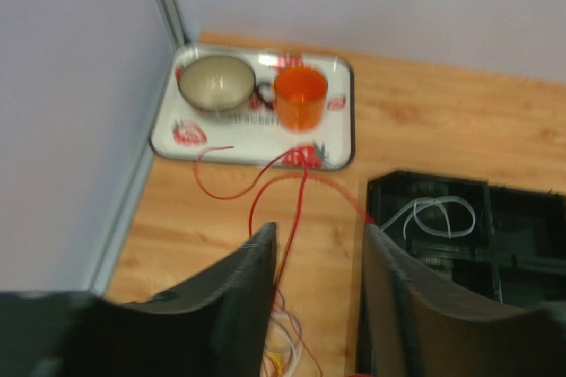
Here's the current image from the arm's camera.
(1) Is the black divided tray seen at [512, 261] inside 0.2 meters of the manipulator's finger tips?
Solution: no
